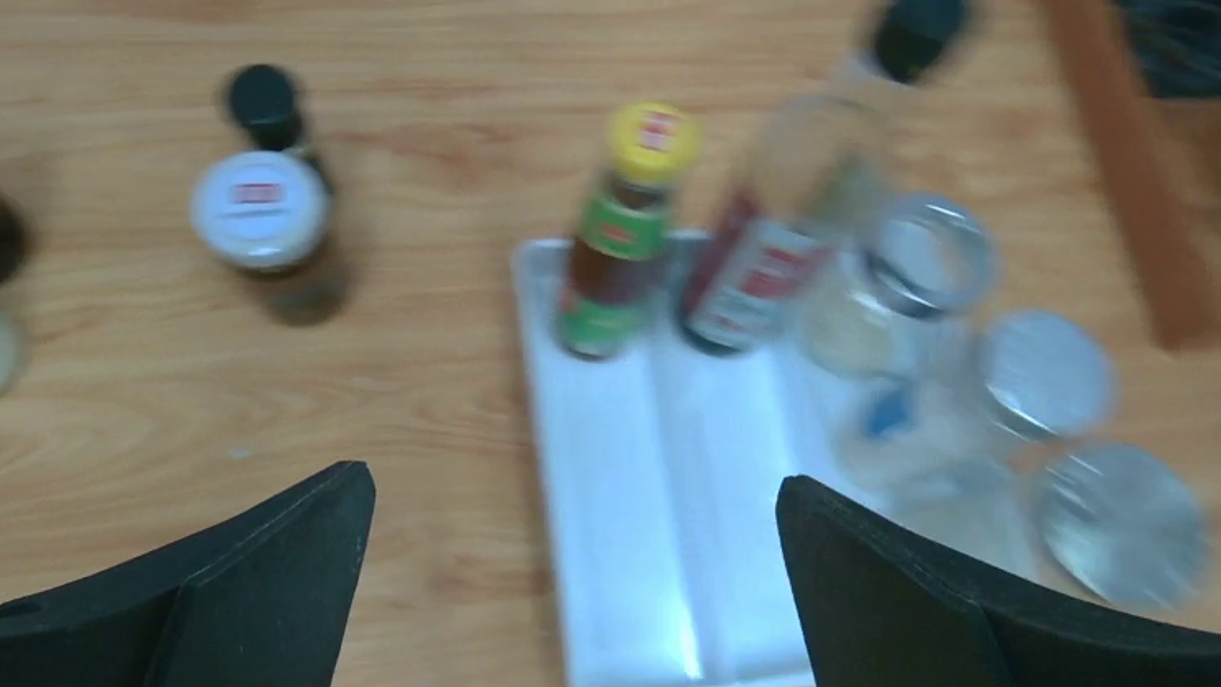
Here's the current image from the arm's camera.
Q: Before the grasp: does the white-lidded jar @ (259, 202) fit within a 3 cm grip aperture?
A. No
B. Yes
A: A.
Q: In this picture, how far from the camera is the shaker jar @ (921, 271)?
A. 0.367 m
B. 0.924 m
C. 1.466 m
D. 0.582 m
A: A.
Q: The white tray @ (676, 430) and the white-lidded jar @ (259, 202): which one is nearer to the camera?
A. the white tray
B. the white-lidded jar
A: B.
